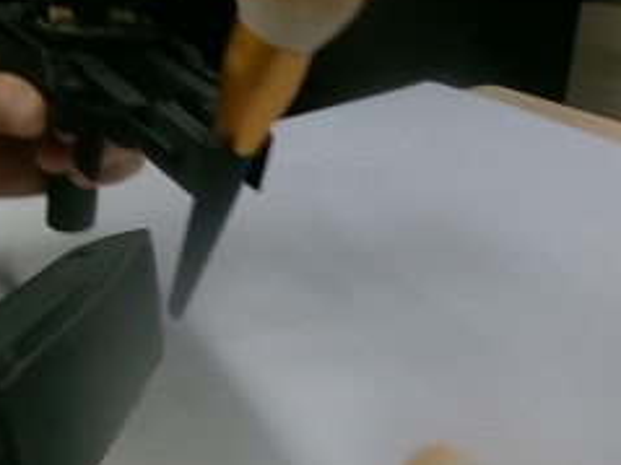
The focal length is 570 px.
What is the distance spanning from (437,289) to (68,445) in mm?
270

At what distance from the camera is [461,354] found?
0.894ft

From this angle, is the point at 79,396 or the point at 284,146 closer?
the point at 79,396

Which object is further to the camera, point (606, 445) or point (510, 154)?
point (510, 154)

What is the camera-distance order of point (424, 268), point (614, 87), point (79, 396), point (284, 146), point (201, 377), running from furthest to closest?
point (614, 87) > point (284, 146) > point (424, 268) > point (201, 377) > point (79, 396)

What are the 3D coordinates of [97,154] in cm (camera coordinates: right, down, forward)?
(-9.0, -3.4, 25.5)

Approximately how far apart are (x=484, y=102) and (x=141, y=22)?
42.2 centimetres

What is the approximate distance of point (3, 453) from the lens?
0.196ft

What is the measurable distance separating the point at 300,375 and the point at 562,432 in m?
0.121

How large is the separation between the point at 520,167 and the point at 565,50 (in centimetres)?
105.0

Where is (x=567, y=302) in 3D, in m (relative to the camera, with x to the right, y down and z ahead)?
(0.140, 0.038, 0.293)

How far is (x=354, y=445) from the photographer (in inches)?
9.35

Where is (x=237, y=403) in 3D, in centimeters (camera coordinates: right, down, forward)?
(-3.2, 7.8, 26.7)

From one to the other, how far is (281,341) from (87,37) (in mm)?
167

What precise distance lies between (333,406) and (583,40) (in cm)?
167.7

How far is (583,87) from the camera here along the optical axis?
163.6 centimetres

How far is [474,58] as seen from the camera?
1334mm

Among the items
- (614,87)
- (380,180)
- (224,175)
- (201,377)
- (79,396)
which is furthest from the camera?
(614,87)

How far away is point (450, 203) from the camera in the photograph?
40.3 cm

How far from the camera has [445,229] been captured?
1.225ft

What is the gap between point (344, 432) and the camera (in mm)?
243

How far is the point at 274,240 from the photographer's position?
1.278 feet

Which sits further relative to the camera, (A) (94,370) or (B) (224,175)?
(B) (224,175)
